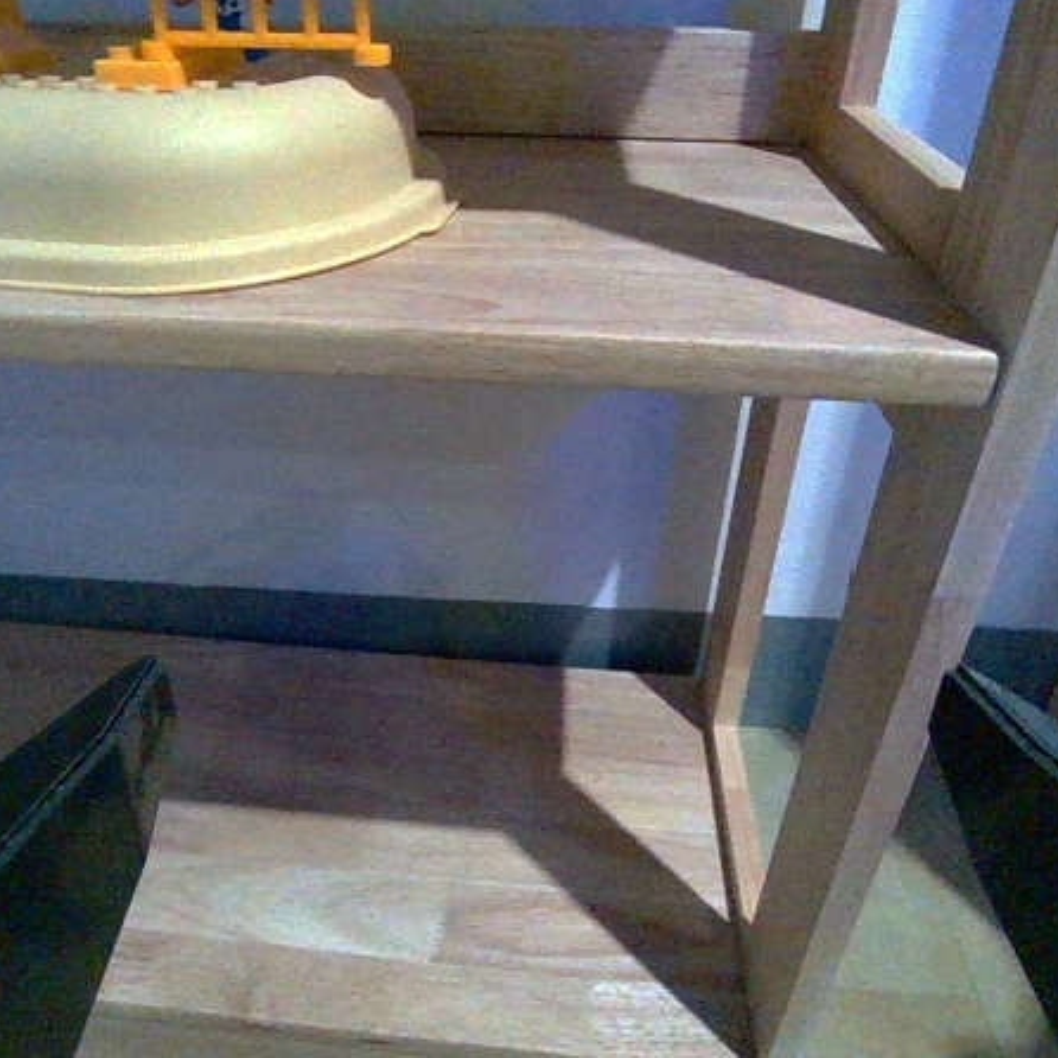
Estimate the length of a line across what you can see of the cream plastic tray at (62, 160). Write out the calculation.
Actual size ≈ 6.8 cm
Edges: (77, 79), (80, 290)
Apparent size = √((80 − 77)² + (290 − 79)²) = 211 px
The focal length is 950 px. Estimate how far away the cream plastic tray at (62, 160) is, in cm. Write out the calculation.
Distance from the camera = focal length × actual size ÷ apparent size = 950 × 6.8 ÷ 211 = 30.6 cm
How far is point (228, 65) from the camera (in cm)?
32.8
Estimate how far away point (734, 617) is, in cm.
64.8
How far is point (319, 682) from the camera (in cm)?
72.5
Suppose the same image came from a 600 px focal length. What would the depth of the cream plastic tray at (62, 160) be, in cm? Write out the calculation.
Distance from the camera = focal length × actual size ÷ apparent size = 600 × 6.8 ÷ 211 = 19.3 cm
